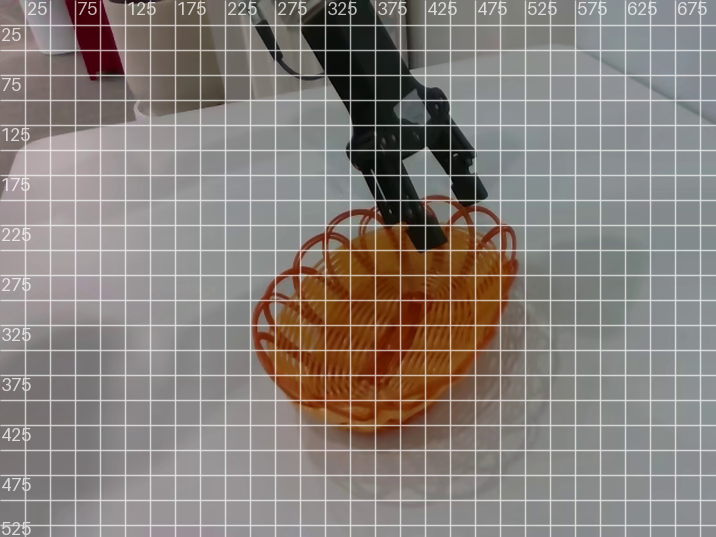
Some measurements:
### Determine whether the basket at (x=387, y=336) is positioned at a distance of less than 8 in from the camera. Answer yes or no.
No

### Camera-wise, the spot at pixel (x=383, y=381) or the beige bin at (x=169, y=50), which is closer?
The spot at pixel (x=383, y=381)

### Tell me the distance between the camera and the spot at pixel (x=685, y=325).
14.4 in

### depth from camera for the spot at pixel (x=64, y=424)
13.8 in

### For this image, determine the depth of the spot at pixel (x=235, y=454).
12.8 in

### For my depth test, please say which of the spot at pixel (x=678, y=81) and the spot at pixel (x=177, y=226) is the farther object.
The spot at pixel (x=678, y=81)

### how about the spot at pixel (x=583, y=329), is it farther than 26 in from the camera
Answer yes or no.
No

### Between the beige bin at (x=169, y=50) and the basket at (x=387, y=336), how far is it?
56.9 in

